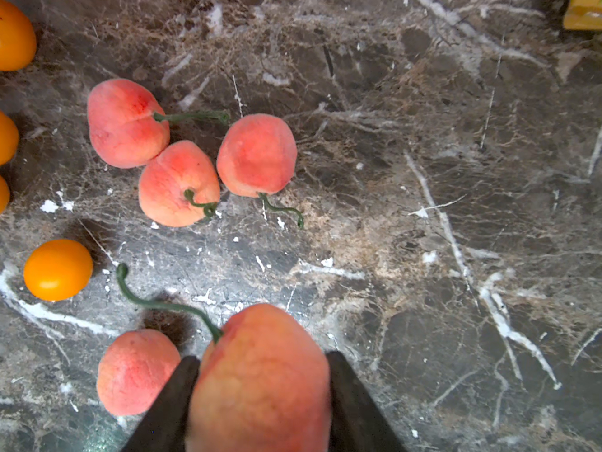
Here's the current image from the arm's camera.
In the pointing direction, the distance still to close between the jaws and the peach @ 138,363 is 49 millimeters.
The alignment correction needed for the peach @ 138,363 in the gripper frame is 69 millimeters to the left and 64 millimeters down.
